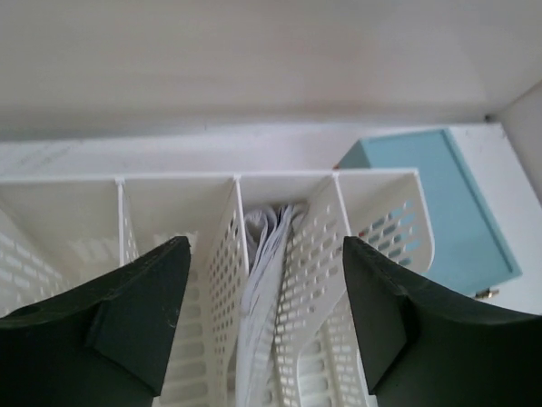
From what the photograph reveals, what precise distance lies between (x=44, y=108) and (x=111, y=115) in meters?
0.083

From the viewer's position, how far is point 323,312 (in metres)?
0.322

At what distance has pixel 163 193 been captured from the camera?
27.7cm

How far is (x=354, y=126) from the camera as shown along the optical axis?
0.674 meters

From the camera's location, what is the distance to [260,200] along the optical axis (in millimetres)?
316

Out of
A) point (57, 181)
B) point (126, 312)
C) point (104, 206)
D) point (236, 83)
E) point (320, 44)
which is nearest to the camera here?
point (126, 312)

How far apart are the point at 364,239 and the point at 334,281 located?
118 millimetres

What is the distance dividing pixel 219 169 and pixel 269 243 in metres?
0.271

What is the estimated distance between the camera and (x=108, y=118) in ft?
1.722

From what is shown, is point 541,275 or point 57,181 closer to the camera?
point 57,181

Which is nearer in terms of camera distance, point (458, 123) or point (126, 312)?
point (126, 312)

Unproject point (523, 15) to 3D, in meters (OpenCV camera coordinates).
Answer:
(0.367, -0.272, 0.505)

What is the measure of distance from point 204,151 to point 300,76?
189 mm

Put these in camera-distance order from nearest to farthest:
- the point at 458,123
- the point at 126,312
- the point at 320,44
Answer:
the point at 126,312 → the point at 320,44 → the point at 458,123

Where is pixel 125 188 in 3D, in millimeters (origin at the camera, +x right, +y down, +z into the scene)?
(-105, -11, 257)

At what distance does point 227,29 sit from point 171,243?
0.362 m

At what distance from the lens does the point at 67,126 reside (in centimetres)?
52.1

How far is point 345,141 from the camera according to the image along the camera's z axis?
655 mm

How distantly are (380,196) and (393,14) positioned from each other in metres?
0.260

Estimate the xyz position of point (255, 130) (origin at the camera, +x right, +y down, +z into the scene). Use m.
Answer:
(-0.026, -0.125, 0.612)

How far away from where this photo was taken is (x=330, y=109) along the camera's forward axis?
2.102 ft

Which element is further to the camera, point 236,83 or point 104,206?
point 236,83

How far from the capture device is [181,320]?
46.5 cm
